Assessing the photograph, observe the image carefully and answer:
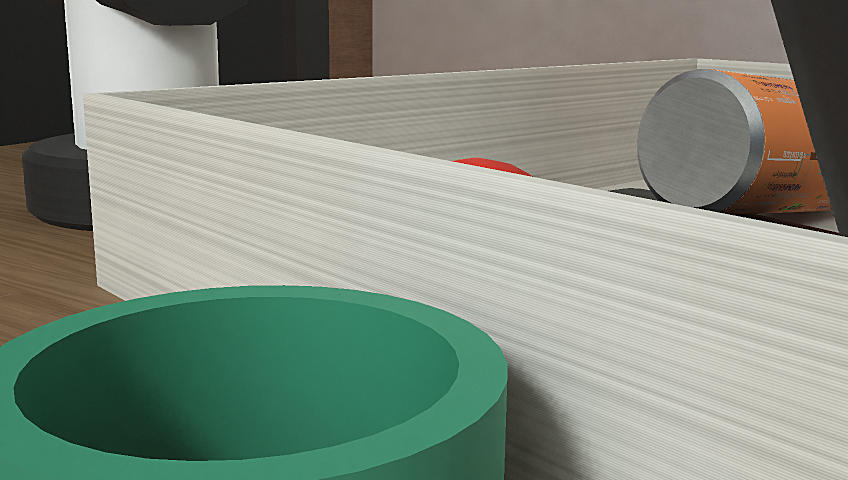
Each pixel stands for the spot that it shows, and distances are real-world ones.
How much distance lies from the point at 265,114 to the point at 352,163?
0.591 feet

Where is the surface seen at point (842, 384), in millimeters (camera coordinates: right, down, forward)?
(66, 23, 151)

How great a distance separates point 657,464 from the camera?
0.18 m

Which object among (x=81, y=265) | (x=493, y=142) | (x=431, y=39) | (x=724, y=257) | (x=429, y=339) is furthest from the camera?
(x=431, y=39)

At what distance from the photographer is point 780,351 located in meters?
0.16

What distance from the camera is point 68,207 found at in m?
0.46

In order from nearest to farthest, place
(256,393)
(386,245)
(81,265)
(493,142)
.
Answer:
(256,393) < (386,245) < (81,265) < (493,142)

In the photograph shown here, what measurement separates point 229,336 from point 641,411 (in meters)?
0.09

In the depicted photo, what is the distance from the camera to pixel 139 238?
0.34 metres

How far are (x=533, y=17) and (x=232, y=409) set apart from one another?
3.04 m

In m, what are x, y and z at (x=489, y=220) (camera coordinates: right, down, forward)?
(0.014, -0.004, 0.205)

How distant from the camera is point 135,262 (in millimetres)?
347

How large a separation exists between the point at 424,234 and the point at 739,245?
8.1 cm

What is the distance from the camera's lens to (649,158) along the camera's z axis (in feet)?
1.47

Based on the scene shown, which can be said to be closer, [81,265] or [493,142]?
[81,265]

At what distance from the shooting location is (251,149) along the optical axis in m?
0.27

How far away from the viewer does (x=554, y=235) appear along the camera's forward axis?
192 millimetres

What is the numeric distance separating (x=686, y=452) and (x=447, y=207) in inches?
2.91

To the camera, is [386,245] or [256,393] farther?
[386,245]

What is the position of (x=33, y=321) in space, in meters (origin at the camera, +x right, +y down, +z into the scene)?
(-0.136, 0.028, 0.336)

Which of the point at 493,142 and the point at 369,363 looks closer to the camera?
the point at 369,363

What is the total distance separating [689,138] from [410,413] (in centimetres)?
27.5

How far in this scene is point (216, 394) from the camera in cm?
21.0
